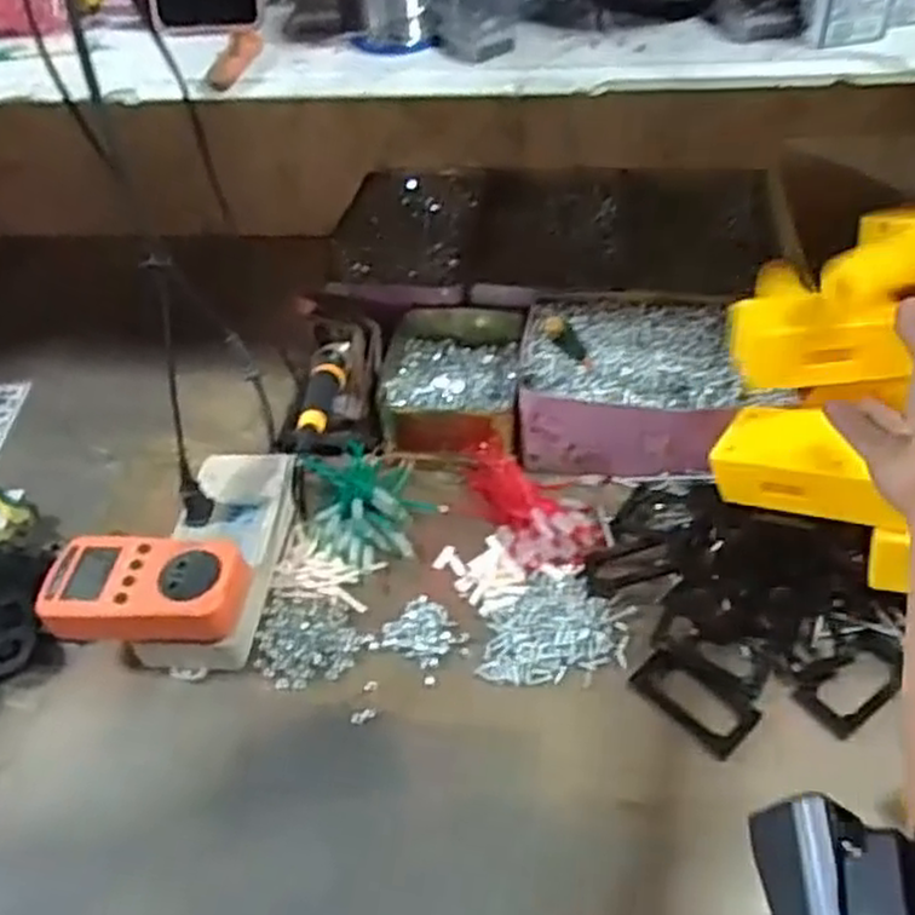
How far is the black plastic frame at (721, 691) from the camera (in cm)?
55.7
